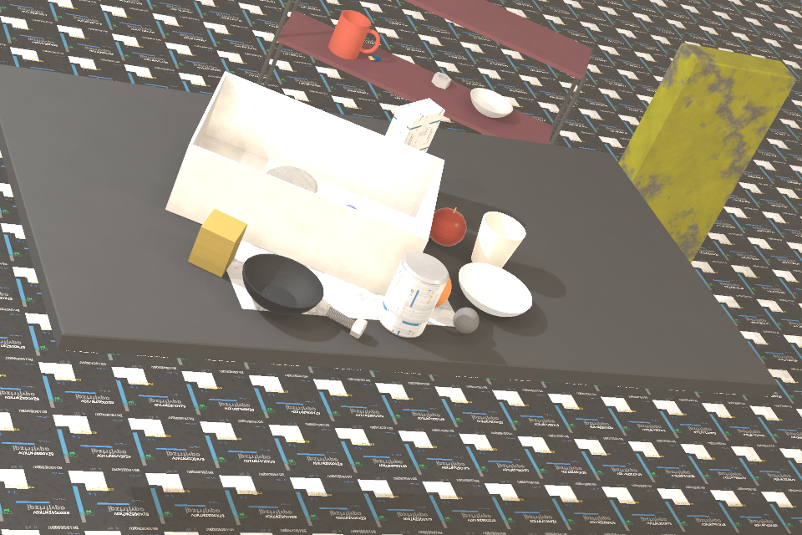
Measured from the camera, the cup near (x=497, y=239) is 9.0 feet away.
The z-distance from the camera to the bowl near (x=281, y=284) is 8.3 feet.
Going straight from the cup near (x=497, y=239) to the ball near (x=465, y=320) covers 0.7 feet.
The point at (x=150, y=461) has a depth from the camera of 11.0 feet.
